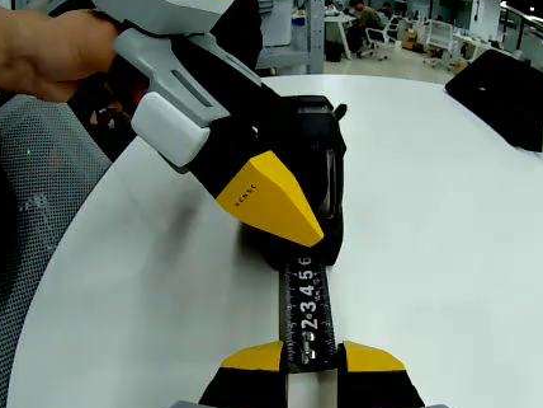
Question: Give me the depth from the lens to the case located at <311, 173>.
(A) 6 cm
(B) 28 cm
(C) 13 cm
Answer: (C)

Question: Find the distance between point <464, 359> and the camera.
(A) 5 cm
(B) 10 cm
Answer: (B)

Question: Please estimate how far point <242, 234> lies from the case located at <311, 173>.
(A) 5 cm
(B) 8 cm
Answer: (B)

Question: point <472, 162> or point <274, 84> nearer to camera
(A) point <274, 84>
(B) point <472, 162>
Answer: (B)

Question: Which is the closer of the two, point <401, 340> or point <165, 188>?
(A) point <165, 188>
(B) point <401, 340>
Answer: (B)

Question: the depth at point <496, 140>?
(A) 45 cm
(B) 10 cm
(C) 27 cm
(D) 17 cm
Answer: (C)

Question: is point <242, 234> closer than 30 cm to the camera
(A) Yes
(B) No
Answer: (A)

